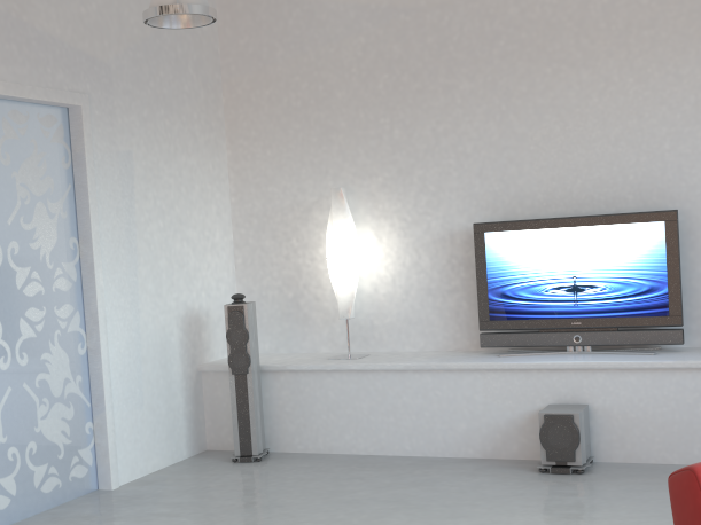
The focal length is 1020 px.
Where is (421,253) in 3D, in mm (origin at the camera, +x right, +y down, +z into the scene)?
(523, -63, 7485)

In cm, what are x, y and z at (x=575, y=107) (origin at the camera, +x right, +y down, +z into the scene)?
(154, -106, 698)

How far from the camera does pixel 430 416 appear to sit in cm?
688

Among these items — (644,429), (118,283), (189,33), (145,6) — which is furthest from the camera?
(189,33)

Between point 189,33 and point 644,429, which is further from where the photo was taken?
point 189,33

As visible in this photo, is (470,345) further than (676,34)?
Yes

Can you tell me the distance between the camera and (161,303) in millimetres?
7176

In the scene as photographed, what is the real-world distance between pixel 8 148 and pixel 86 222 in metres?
0.73

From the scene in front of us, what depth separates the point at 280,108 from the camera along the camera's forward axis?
7.89 m

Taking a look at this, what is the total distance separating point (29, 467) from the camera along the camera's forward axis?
19.7ft

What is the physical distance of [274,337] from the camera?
8.02 metres

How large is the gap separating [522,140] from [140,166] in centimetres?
266

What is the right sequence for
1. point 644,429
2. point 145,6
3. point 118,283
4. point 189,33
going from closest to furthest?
point 644,429
point 118,283
point 145,6
point 189,33

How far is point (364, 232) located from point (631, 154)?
2.02 m

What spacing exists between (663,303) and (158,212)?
350cm

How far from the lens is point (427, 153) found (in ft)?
24.4

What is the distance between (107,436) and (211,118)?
106 inches

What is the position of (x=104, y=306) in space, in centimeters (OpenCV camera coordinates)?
(-159, 29, 657)

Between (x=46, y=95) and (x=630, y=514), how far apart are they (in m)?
4.12

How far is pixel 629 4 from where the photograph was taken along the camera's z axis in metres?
6.80

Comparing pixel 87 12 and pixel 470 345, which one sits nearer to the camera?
pixel 87 12

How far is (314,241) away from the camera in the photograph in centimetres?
783

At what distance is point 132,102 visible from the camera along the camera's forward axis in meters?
6.99
